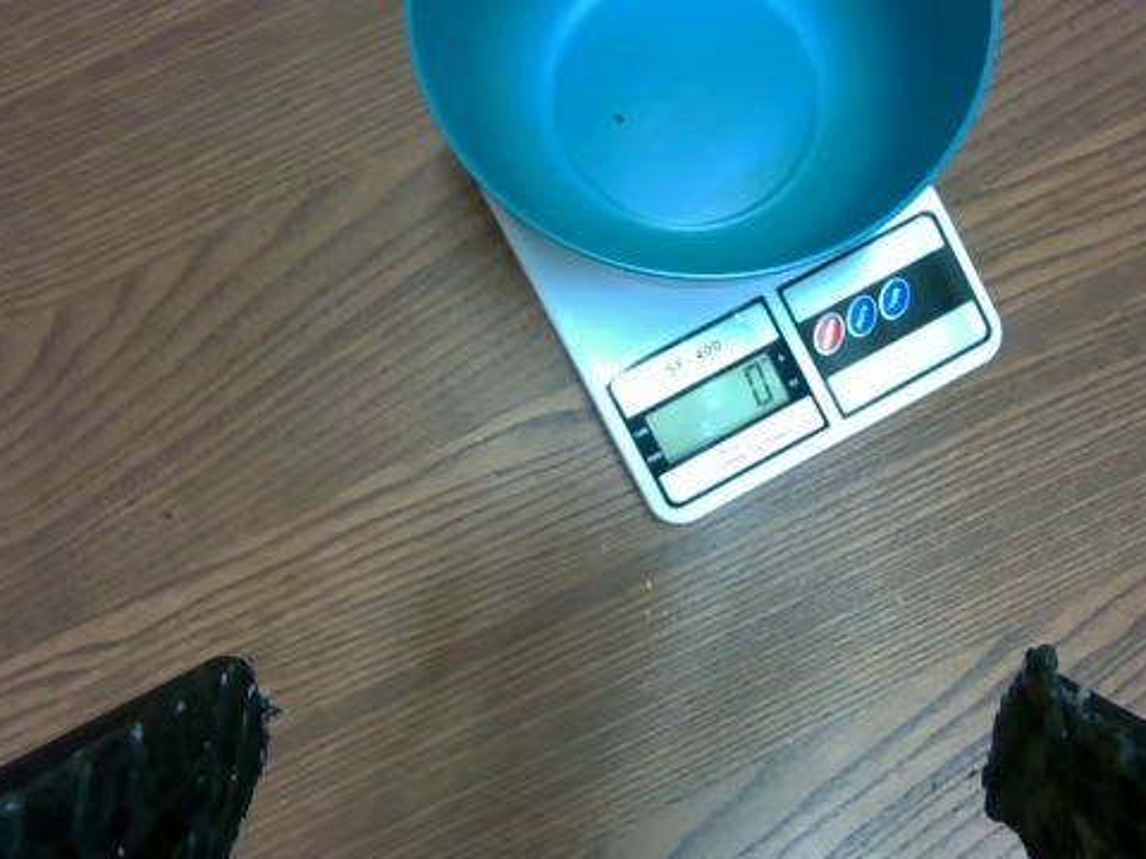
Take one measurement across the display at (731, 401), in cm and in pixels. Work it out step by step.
True size ~ 5.2 cm
Endpoints: (658, 441), (780, 375)
Size in pixels = sqrt((780 - 658)**2 + (441 - 375)**2) = 139 px
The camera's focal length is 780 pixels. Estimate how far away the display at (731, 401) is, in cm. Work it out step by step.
Distance = focal length * true size / size in pixels = 780 * 5.2 / 139 = 29.2 cm
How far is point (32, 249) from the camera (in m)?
0.31
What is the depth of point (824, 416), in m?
0.29
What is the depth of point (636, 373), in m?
0.29
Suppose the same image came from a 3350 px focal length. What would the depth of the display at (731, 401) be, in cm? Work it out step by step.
Distance = focal length * true size / size in pixels = 3350 * 5.2 / 139 = 125.3 cm
